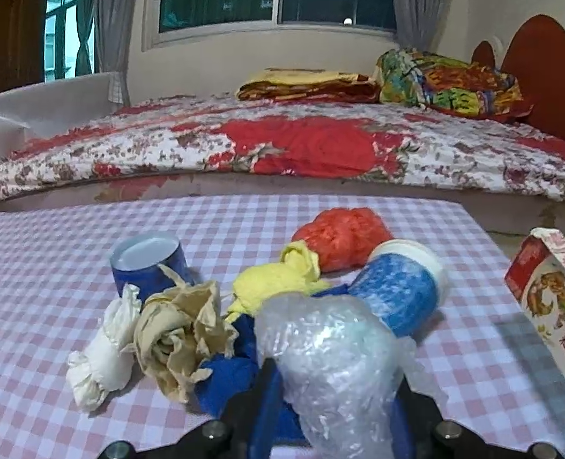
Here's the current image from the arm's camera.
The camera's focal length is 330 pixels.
- Please report the distance between the lens and the surface at [387, 323].
- About 19.1 cm.
- For the surface at [220, 331] and the surface at [416, 90], which is farther from the camera?
- The surface at [416, 90].
- Next: the surface at [80, 423] or the surface at [560, 190], which is closer to the camera?
- The surface at [80, 423].
- Along the viewing direction, how far away is the surface at [215, 297]?
- About 18.2 cm.
- Give me the depth of the surface at [115, 397].
- About 19.6 cm.
